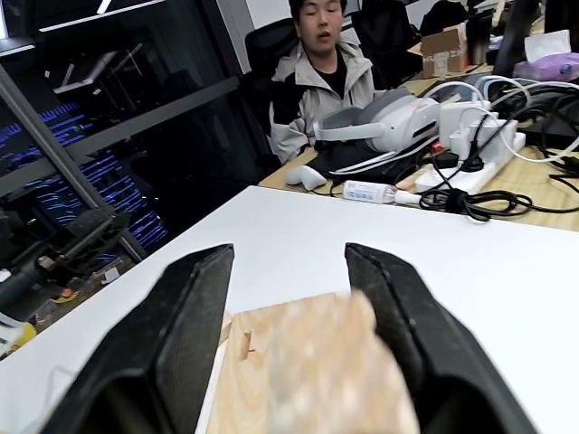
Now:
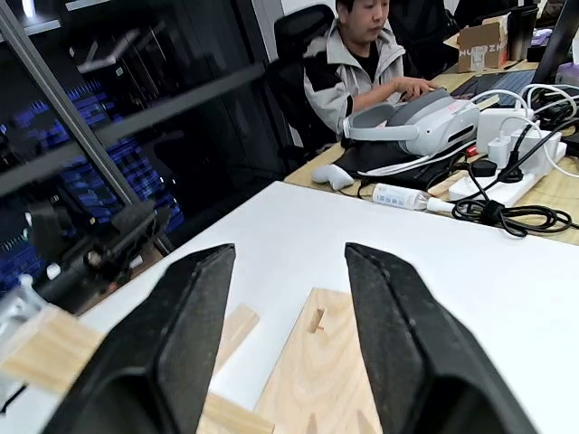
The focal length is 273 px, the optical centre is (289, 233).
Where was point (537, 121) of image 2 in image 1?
[495, 112]
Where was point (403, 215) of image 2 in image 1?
[374, 209]
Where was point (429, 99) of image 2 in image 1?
[391, 97]
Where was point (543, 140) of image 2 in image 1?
[499, 128]
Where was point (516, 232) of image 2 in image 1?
[480, 218]
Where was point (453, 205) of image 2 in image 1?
[420, 196]
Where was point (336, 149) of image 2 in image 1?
[310, 153]
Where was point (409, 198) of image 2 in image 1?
[378, 192]
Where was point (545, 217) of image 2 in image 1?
[507, 202]
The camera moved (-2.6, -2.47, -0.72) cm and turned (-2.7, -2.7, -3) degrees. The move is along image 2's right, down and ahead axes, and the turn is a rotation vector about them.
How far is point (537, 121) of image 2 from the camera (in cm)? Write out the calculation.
Match in image 1: (495, 112)
Lens distortion: small
Without the rotation = (495, 112) rotated by (2.7, 2.7, 3) degrees = (528, 103)
Disparity in y = 103 - 121 = -18 px
Pixels from centre = 103 - 233 = -130 px
Depth = (focal length * move down - pixels from centre * move ahead) / disparity = (273 * (-2.47) - (-130) * (-0.72)) / (-18) = (-674.31 - 93.6) / (-18) = -767.91 / (-18) = 42.7 cm
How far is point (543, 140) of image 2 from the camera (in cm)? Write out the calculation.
Match in image 1: (499, 128)
Lens distortion: small
Without the rotation = (499, 128) rotated by (2.7, 2.7, 3) degrees = (531, 121)
Disparity in y = 121 - 140 = -19 px
Pixels from centre = 121 - 233 = -112 px
Depth = (focal length * move down - pixels from centre * move ahead) / disparity = (273 * (-2.47) - (-112) * (-0.72)) / (-19) = (-674.31 - 80.64) / (-19) = -754.95 / (-19) = 39.7 cm
